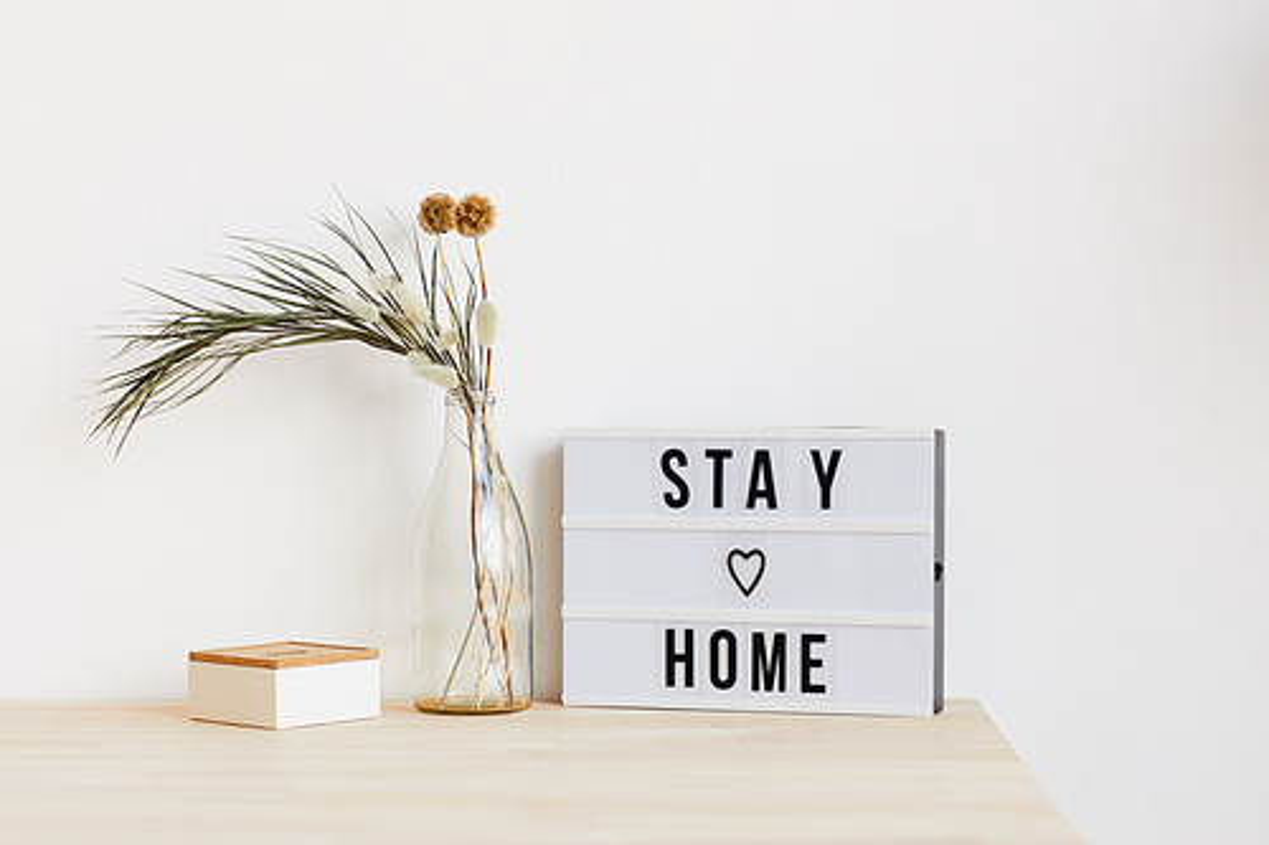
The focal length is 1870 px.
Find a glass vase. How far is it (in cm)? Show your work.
Position in the image: (473, 577)
Opposite edges: (468, 394), (473, 711)
Size in the image = sqrt((473 - 468)^2 + (711 - 394)^2) = 317 px
Actual size ≈ 25.0 cm
Distance from the camera = focal length * actual size / size in the image = 1870 * 25.0 / 317 = 147.5 cm
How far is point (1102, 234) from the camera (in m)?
1.508
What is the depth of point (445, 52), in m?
1.556
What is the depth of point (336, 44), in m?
1.563
